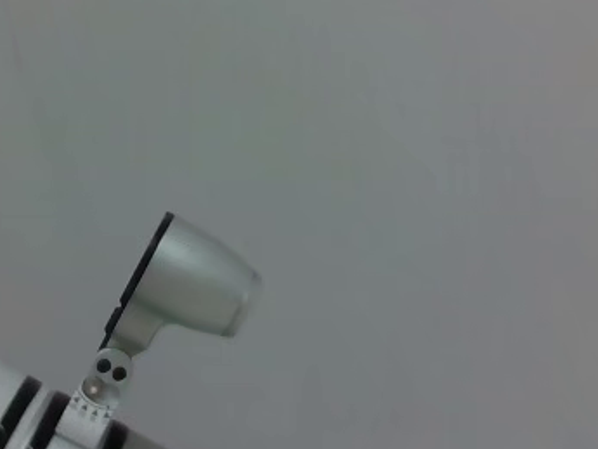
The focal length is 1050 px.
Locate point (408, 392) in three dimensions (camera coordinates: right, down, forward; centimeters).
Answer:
(6.3, 9.8, 62.8)

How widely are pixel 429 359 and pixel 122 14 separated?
309 mm

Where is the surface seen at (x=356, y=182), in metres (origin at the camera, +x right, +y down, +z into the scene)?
(0.034, -0.025, 0.619)

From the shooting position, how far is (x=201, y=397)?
737 mm

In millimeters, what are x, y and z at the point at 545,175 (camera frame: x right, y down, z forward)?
(125, -25, 547)

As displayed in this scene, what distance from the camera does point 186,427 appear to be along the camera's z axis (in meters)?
0.754

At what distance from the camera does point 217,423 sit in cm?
73.4

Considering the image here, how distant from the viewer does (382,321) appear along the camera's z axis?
628 mm

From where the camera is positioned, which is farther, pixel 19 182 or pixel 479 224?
pixel 19 182

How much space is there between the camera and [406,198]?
0.600 metres

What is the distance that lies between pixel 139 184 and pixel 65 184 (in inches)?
3.01

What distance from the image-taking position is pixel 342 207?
62.9 centimetres

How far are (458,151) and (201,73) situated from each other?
190 millimetres

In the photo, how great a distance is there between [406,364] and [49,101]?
334 mm

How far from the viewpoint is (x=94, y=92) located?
73.9cm

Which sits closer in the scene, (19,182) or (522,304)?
(522,304)

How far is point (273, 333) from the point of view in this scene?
0.684 m

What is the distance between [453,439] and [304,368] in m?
0.107

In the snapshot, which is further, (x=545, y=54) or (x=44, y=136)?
(x=44, y=136)

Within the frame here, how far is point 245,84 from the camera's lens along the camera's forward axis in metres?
0.657

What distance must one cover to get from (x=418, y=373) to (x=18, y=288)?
0.361 metres
